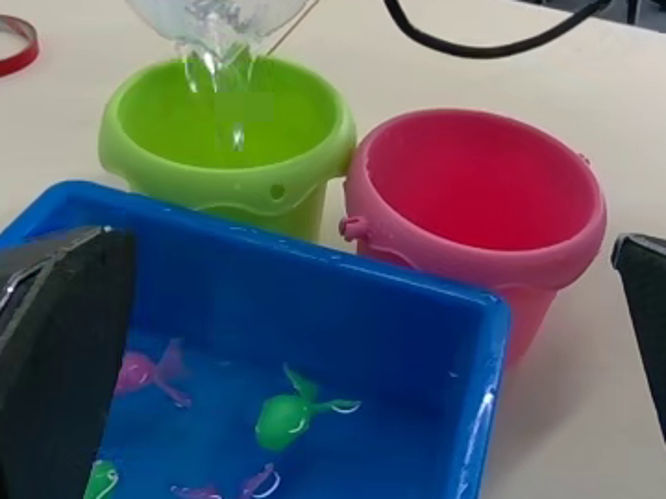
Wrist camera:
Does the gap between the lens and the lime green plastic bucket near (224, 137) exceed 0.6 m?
no

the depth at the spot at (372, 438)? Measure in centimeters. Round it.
27 cm, roughly.

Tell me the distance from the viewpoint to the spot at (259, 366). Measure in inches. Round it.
Roughly 12 in from the viewpoint.

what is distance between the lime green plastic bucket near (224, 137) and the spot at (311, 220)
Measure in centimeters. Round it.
It comes to 8 cm.

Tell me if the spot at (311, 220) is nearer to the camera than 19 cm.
no

